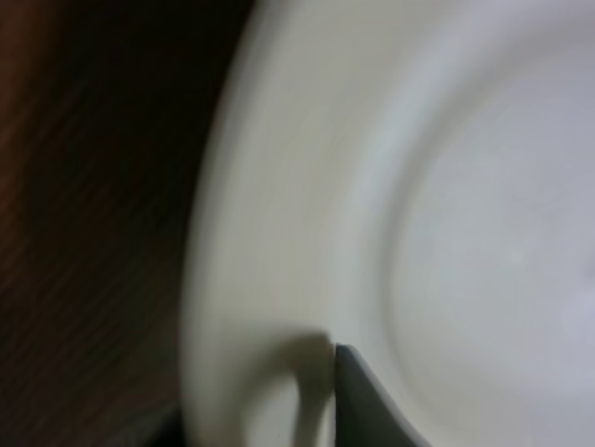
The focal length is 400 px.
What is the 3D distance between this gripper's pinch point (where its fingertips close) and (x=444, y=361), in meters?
0.042

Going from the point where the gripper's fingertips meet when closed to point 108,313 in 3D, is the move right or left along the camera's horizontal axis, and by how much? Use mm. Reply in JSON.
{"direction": "left", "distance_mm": 39}

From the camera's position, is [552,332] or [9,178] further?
[552,332]

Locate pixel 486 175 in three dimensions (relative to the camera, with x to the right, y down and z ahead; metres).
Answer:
(0.043, -0.011, 0.094)

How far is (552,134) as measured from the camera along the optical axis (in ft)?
0.310

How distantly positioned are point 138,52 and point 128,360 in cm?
7.1

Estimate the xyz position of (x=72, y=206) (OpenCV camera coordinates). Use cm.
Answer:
(-5.0, -0.4, 8.6)

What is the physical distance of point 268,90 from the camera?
0.083m

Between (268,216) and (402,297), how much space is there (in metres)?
0.037

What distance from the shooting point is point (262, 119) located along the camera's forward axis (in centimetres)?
8.4

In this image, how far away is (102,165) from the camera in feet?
0.280

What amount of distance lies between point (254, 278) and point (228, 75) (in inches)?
1.76

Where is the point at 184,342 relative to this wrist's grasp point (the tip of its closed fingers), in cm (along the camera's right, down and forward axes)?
(-2.2, -0.6, 0.1)

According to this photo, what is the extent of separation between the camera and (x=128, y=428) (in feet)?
0.324

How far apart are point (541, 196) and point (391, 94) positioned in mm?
44

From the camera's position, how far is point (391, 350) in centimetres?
9.8

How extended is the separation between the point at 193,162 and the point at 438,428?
90mm

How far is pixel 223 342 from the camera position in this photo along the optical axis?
9.2 cm

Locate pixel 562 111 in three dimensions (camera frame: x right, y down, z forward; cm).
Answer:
(6.0, -2.5, 9.4)

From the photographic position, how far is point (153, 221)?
90mm

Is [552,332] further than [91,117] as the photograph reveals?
Yes

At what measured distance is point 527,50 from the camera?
0.295ft

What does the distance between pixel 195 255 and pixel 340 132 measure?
4.2 centimetres
